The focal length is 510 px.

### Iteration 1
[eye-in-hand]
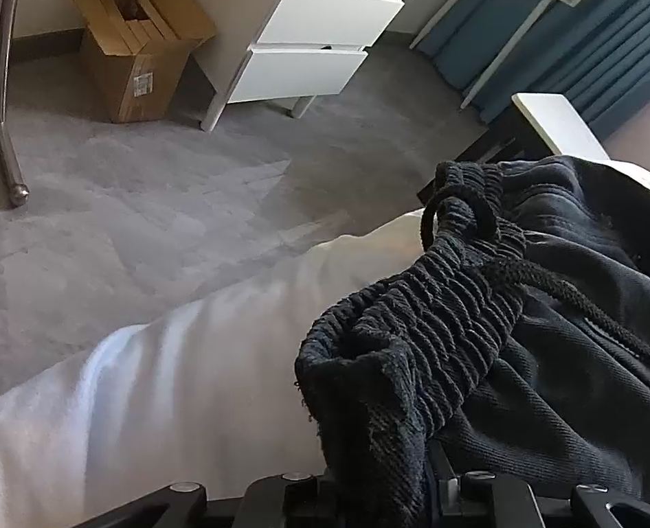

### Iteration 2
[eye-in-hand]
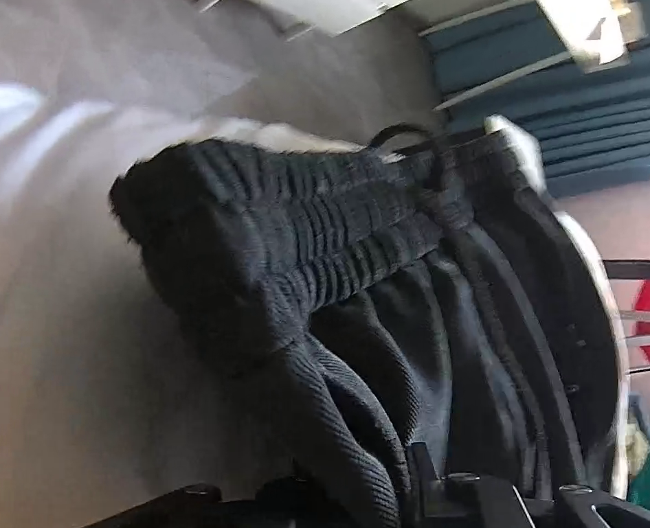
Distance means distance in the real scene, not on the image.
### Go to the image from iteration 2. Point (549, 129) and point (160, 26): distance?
57.6 inches

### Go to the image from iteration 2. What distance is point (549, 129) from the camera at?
71.1 inches

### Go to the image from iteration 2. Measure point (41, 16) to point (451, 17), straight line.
65.1 inches

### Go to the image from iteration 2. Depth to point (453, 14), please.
75.0 inches

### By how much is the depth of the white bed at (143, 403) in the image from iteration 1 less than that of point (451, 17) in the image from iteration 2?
67.7 inches

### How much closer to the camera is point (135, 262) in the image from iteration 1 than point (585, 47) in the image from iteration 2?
18.4 inches

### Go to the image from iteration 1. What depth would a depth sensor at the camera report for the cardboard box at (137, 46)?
38.2 inches

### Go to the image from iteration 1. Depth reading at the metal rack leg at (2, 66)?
31.0 inches

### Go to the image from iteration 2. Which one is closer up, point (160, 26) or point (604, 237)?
point (160, 26)

